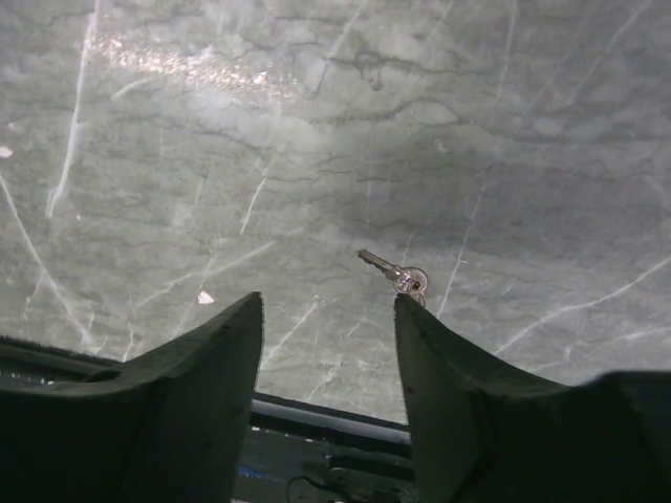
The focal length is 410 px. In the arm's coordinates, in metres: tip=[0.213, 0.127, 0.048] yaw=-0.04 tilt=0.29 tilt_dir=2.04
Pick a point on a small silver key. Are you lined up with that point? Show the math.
Small silver key: pixel (394, 276)
Spot straight below the gripper: (344, 241)
Offset right in the picture ≈ 0.023 m
Offset up in the picture ≈ -0.018 m
Picture right, in the arm's axes = (cos(yaw), sin(yaw)) = (cos(-0.04), sin(-0.04)) = (0.999, -0.040)
Picture up, in the arm's axes = (-sin(yaw), cos(yaw)) = (0.040, 0.999)
Move = offset right × picture right + offset up × picture up = 0.023 × (0.999, -0.040) + (-0.018) × (0.040, 0.999) = (0.022, -0.019) m
Goal = tip + move = (0.213, 0.127) + (0.022, -0.019) = (0.235, 0.108) m
Distance to move = √(0.022² + (-0.019)²) = 0.029 m
Lined up (within 0.02 m)? 0.029 ≥ 0.02, so no
